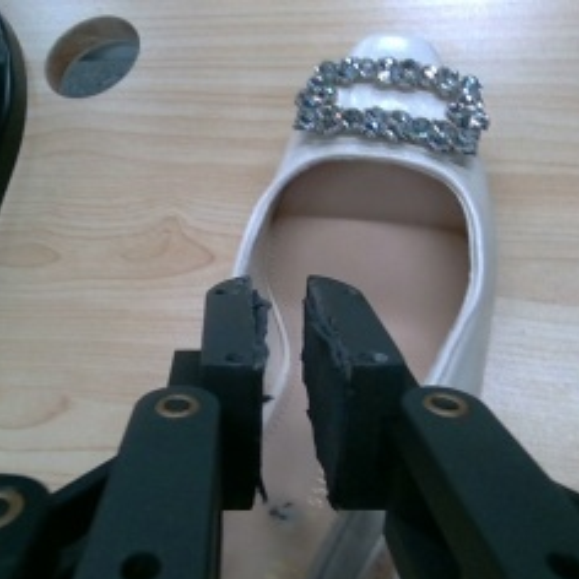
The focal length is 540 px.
From the camera's point of view, is the rhinestone buckle or the cream buckled shoe farther away?
cream buckled shoe
